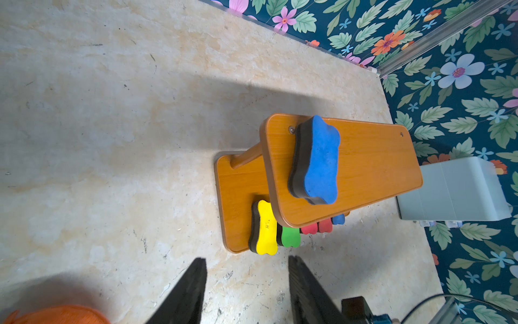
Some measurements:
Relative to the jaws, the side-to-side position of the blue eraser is 5.8 centimeters right.
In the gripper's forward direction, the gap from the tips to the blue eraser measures 7.5 centimeters.
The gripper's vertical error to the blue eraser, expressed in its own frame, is 2.1 centimeters up.
